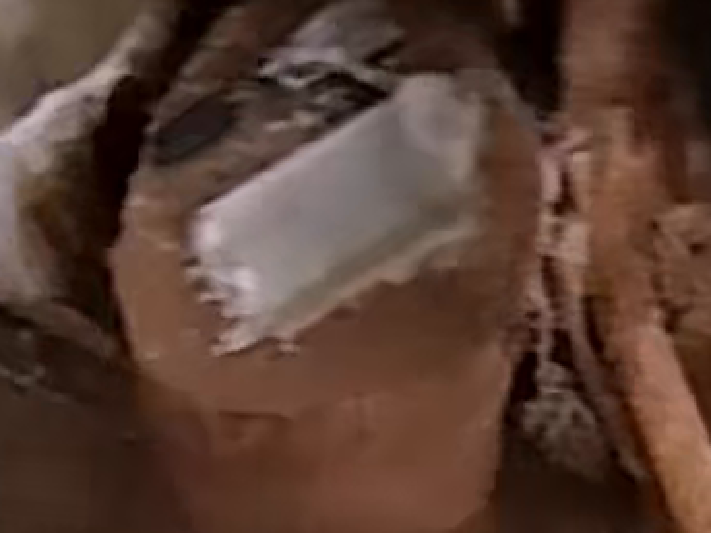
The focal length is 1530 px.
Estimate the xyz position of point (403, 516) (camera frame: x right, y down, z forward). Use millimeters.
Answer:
(41, 214, 1303)

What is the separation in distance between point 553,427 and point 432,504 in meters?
0.128

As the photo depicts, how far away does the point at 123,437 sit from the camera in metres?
1.458

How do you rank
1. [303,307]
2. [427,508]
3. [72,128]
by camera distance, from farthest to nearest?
[427,508] → [72,128] → [303,307]

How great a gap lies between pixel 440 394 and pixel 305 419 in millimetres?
95

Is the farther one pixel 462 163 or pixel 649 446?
pixel 649 446

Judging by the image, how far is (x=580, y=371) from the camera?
4.263 feet

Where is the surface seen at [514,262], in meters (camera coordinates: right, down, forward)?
(0.109, -0.003, 1.048)

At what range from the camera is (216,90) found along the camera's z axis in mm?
1094

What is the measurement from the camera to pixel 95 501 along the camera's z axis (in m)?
1.442

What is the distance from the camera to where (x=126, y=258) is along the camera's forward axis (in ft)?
3.433

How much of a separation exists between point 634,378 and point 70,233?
0.479 m

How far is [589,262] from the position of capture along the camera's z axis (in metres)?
1.254

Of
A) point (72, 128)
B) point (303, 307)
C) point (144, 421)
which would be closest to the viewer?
point (303, 307)

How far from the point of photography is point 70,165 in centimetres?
120.7

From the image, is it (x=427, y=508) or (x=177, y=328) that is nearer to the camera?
(x=177, y=328)

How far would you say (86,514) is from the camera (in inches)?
56.61

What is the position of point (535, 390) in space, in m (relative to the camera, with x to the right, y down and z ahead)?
(0.155, 0.106, 1.305)

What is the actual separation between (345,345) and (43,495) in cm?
52.7

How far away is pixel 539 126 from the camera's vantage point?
1150 mm

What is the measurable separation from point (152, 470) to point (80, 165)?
1.157 feet

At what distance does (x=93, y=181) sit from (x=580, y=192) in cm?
38.7

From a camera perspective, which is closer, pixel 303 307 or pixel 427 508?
pixel 303 307
